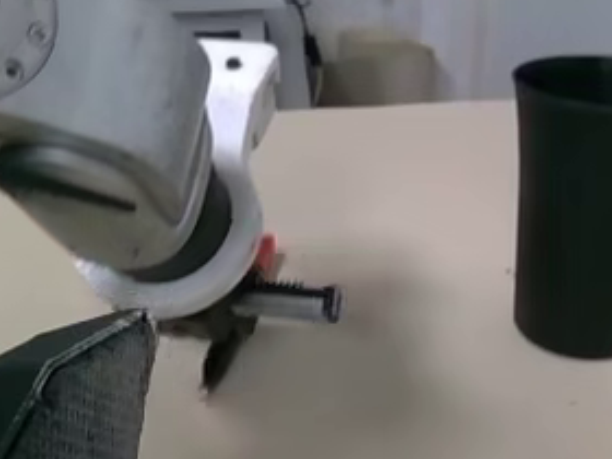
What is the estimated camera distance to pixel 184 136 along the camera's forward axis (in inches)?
9.24

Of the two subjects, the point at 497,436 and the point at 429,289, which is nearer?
the point at 497,436

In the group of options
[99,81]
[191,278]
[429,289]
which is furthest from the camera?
[429,289]

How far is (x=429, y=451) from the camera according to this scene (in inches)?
11.98

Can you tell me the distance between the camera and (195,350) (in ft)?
1.209

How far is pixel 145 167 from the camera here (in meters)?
0.221

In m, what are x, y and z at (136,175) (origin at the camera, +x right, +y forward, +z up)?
(-0.042, 0.223, 0.013)

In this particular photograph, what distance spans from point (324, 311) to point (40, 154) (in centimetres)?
14.1

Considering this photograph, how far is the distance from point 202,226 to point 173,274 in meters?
0.020

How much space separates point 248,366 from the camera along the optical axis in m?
0.357

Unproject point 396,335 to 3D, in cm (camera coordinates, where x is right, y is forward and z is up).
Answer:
(4.0, 37.8, -4.7)

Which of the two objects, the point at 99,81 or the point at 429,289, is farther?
the point at 429,289

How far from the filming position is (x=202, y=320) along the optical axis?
310 mm

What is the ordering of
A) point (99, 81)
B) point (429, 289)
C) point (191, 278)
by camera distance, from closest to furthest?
point (99, 81), point (191, 278), point (429, 289)

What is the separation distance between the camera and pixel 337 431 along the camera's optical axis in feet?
1.036

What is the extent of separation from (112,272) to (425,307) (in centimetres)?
16.7

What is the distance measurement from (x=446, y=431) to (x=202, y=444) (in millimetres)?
90

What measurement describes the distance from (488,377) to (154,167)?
0.605ft

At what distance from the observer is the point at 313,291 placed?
0.324 meters

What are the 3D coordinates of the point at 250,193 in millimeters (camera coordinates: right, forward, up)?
(-18, 292, 12)

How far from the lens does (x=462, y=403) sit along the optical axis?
33.0cm

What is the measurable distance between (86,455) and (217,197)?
0.202 meters
